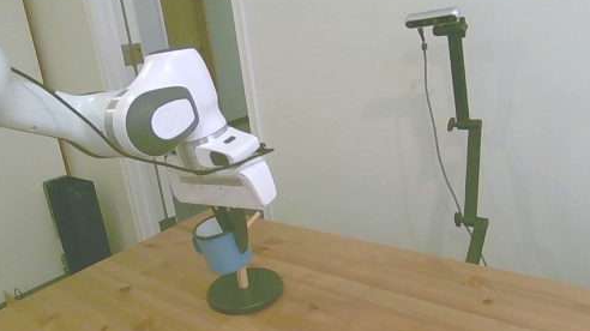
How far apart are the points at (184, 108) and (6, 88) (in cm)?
21.0
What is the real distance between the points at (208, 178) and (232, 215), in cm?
7.2
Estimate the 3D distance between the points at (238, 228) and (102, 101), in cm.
28.6
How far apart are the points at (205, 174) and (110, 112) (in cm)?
17.2
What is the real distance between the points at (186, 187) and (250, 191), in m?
0.139
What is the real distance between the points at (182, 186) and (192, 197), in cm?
2.4
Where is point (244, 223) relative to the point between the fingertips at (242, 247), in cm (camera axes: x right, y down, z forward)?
0.4, -4.4, -2.2
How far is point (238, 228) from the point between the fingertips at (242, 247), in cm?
5.1
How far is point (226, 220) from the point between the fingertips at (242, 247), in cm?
6.3
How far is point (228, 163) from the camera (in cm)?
67.0
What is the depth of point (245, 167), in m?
0.677
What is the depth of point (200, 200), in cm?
77.2
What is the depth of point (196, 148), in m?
0.685
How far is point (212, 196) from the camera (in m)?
0.748
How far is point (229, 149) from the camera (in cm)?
67.5
